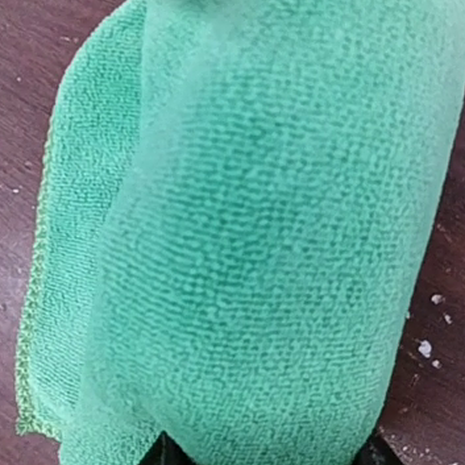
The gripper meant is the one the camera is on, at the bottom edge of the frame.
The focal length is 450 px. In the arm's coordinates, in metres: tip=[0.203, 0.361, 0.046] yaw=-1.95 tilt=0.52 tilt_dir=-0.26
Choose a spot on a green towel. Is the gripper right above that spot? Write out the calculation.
Green towel: at (253, 124)
Spot straight below the gripper: (269, 447)
Error right in the picture ≈ 0.002 m
Error up in the picture ≈ 0.063 m
Picture right, in the arm's axes = (cos(yaw), sin(yaw)) = (cos(-1.95), sin(-1.95)) = (-0.370, -0.929)
Picture up, in the arm's axes = (-sin(yaw), cos(yaw)) = (0.929, -0.370)
Move = error right × picture right + error up × picture up = 0.002 × (-0.370, -0.929) + 0.063 × (0.929, -0.370) = (0.058, -0.025) m
Goal = tip + move = (0.203, 0.361) + (0.058, -0.025) = (0.261, 0.336) m
Length of the move = √(0.058² + (-0.025)²) = 0.063 m
Lined up (within 0.02 m)? 0.063 ≥ 0.02, so no
